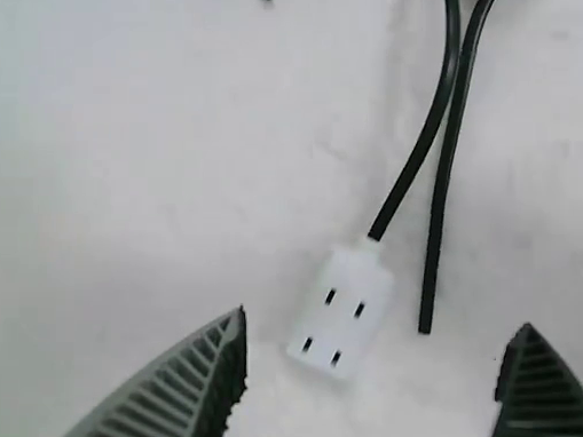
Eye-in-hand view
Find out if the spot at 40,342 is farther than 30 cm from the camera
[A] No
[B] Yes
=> [A] No
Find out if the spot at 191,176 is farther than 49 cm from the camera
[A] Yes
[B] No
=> [B] No
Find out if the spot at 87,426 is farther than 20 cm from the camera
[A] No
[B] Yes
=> [A] No
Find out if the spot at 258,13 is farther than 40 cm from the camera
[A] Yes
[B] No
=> [B] No
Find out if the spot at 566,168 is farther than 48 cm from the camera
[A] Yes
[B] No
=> [B] No
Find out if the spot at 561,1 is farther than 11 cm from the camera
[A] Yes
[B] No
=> [A] Yes
